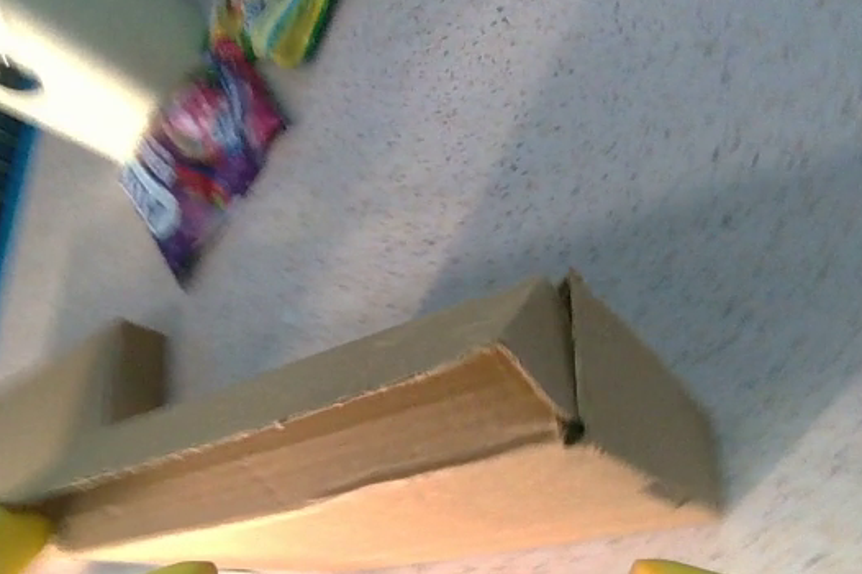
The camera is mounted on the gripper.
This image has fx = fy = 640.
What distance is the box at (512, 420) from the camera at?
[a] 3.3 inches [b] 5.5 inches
[b] 5.5 inches

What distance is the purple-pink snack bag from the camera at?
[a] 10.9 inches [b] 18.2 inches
[b] 18.2 inches

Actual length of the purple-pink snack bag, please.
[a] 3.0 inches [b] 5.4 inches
[b] 5.4 inches

